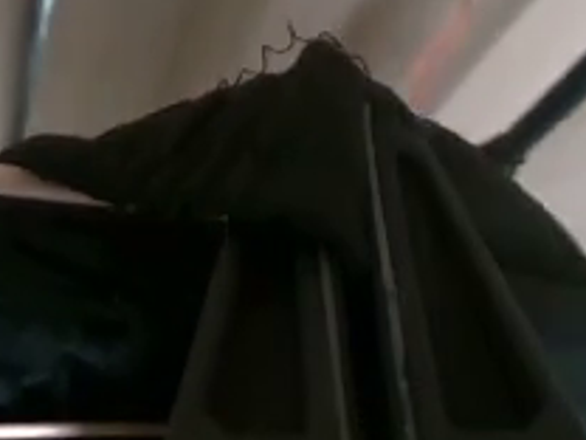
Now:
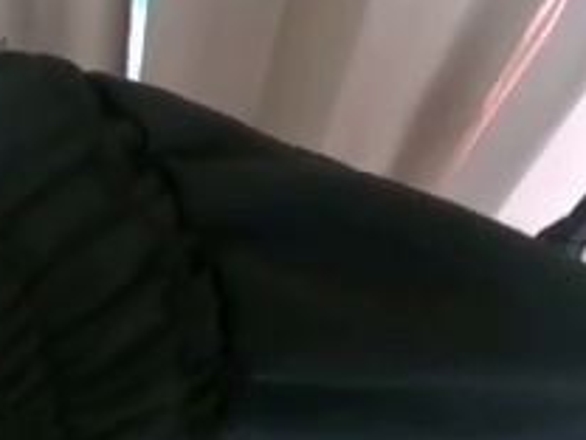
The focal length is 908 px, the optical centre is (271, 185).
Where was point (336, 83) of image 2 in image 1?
out of view
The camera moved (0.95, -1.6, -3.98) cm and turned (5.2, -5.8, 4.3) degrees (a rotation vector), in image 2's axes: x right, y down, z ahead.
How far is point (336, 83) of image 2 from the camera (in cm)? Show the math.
Match in image 1: out of view, so can't triangulate
Depth ≈ 80.0 cm
